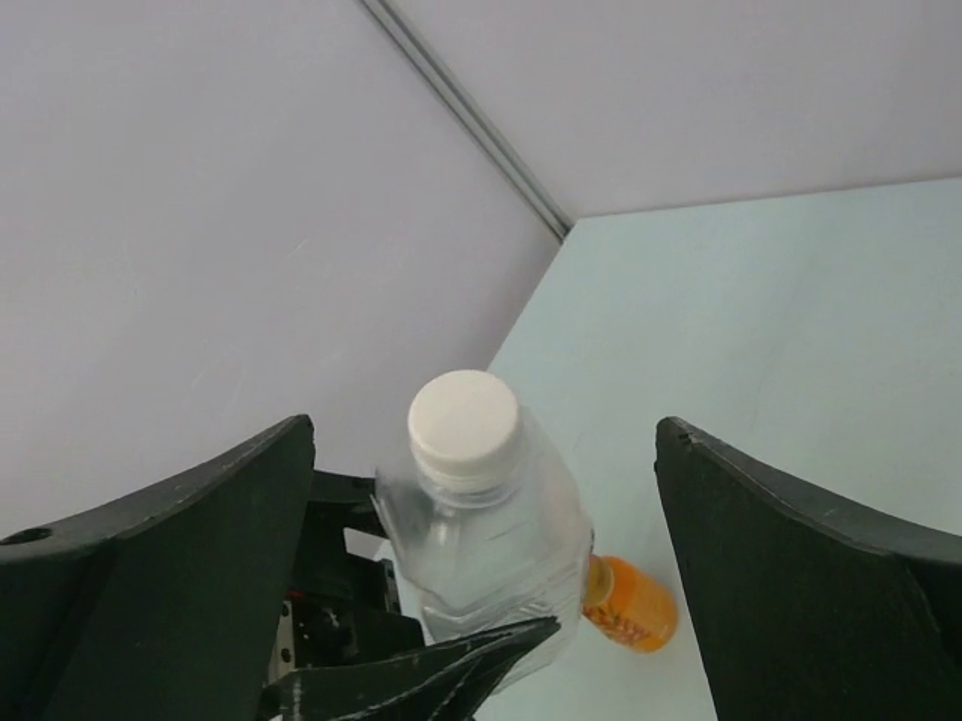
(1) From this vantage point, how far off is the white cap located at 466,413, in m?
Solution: ~0.20 m
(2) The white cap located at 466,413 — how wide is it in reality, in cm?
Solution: ~4 cm
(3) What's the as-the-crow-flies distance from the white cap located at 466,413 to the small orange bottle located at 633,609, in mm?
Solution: ~356 mm
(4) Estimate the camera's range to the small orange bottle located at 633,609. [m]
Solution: ~0.48 m
